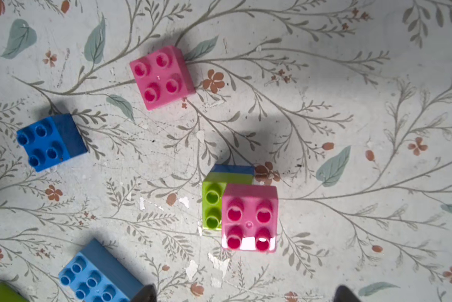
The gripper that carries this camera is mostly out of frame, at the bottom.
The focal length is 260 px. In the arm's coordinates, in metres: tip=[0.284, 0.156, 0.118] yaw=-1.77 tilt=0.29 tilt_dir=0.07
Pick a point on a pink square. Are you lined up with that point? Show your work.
Pink square: pixel (159, 70)
Spot straight below the gripper: (257, 229)
Offset right in the image ≈ -0.068 m
Offset up in the image ≈ 0.084 m
Image right, in the arm's axes = (cos(yaw), sin(yaw)) = (cos(-1.77), sin(-1.77)) = (-0.198, -0.980)
Image up, in the arm's axes = (-sin(yaw), cos(yaw)) = (0.980, -0.198)
Move = offset right · image right + offset up · image up = -0.068 · (-0.198, -0.980) + 0.084 · (0.980, -0.198) = (0.096, 0.050) m
Goal = tip + move = (0.284, 0.156) + (0.096, 0.050) = (0.380, 0.206) m
Distance to move = √(0.096² + 0.050²) = 0.108 m
Lined up (within 0.02 m)? 0.108 ≥ 0.02, so no
